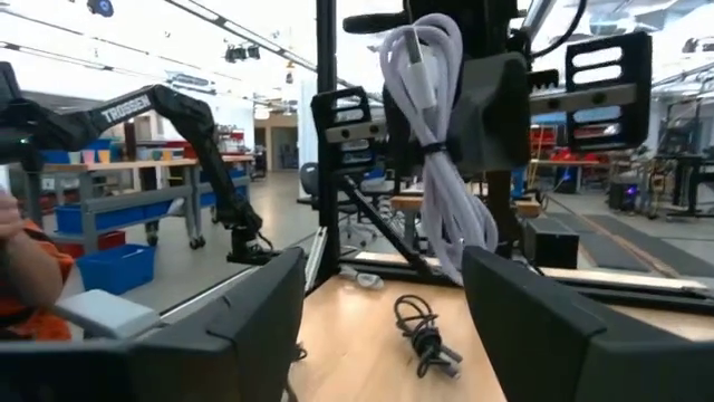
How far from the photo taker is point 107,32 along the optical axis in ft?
15.294

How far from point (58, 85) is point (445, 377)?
19.240 feet

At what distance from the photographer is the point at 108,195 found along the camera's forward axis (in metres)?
3.305

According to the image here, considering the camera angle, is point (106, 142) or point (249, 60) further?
point (249, 60)

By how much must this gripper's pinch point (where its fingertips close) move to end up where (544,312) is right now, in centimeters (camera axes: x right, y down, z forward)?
(2.6, 0.3, -4.0)

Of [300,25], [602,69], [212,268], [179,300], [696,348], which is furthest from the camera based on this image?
[300,25]

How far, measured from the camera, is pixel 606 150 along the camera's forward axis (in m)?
0.200

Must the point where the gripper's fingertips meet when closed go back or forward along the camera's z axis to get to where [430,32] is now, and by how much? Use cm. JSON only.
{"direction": "forward", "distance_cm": 3.1}

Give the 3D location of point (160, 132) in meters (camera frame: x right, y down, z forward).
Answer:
(-2.310, -0.804, 4.273)

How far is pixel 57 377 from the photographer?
0.035 m

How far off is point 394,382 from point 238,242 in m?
0.613

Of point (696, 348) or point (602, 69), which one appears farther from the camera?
point (602, 69)

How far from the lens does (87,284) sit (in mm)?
3038

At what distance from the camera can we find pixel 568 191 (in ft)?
20.133

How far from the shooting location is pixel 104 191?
341.9 centimetres

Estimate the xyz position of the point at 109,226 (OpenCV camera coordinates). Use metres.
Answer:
(-2.221, 0.229, 3.264)

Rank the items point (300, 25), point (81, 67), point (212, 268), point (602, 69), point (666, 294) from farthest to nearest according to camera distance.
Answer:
point (300, 25) > point (81, 67) > point (212, 268) > point (666, 294) > point (602, 69)

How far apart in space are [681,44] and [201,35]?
6644mm

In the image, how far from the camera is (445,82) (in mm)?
139

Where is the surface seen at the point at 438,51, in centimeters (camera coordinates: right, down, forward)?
(3.2, -5.8, 14.1)

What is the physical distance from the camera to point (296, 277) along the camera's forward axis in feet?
0.290

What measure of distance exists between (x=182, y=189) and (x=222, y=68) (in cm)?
238.7

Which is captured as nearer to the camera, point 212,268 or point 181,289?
point 181,289

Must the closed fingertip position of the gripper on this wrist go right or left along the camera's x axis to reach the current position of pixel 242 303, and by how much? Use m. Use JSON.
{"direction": "left", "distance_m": 0.032}

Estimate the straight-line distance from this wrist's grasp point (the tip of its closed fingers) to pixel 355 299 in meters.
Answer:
0.610

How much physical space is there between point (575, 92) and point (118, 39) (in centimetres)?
596.9

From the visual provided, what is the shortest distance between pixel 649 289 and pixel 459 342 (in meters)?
0.442
